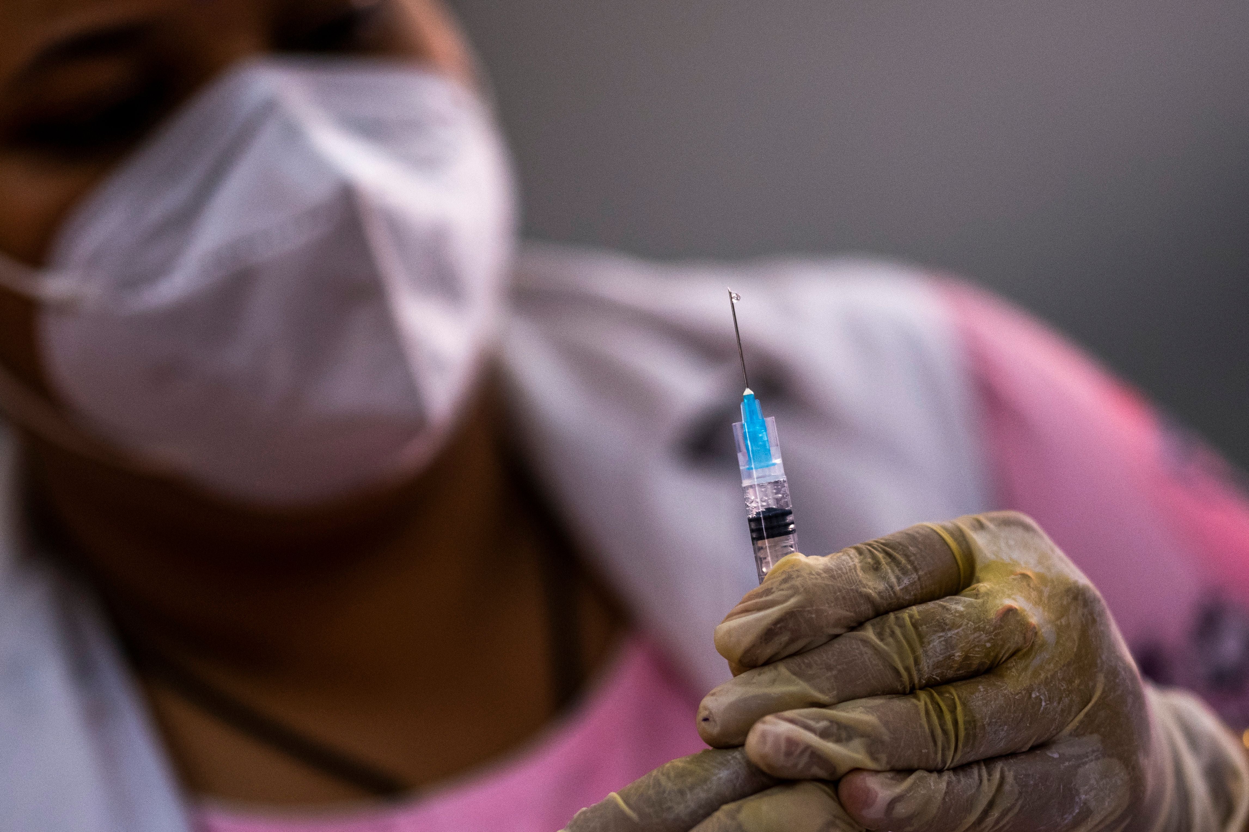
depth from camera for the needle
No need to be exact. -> Around 0.39 m
